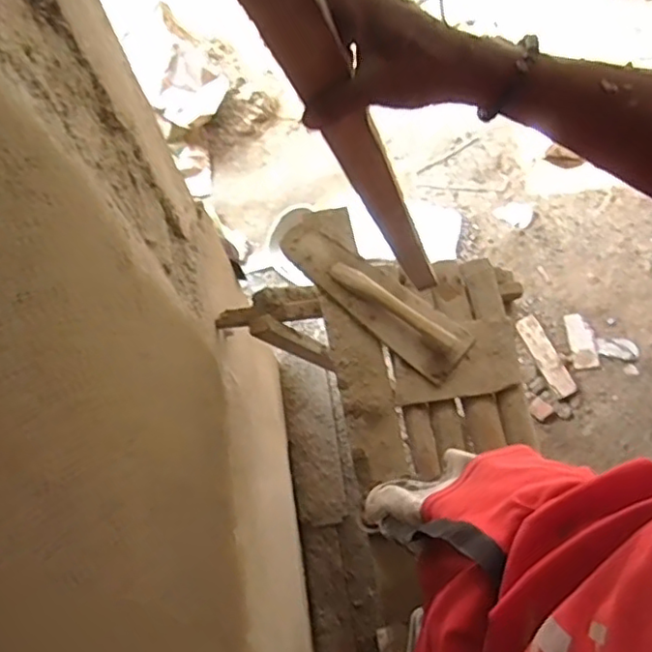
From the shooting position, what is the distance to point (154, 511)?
771mm

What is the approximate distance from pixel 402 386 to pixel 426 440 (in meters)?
0.131

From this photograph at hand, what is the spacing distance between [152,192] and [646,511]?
94.0 centimetres

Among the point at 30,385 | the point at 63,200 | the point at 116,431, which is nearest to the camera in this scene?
the point at 30,385

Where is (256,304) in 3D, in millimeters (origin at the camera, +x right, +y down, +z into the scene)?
(-167, -52, 1487)

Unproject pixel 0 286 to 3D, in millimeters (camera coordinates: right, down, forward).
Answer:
(-252, -30, 478)

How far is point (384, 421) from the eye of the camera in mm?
1385

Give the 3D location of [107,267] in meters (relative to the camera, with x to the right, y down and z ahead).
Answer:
(-0.263, -0.071, 0.744)

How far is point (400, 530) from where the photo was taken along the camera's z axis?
0.706 metres

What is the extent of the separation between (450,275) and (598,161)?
106.8cm

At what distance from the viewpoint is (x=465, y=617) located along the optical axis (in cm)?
43.6

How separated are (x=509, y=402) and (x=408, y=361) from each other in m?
0.241

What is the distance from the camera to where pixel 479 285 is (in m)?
1.448

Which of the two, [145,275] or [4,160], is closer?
[4,160]

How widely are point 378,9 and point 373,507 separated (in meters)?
0.574

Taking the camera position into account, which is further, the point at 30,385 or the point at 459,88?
the point at 30,385

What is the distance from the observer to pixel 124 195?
91.2 centimetres

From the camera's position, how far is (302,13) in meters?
0.324

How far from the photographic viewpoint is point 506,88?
39.3 cm

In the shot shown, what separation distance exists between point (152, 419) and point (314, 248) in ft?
2.431

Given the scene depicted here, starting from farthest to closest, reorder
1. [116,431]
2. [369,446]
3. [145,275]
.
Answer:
[369,446], [145,275], [116,431]

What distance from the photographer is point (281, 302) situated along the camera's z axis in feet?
4.933

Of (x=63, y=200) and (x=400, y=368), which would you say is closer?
(x=63, y=200)
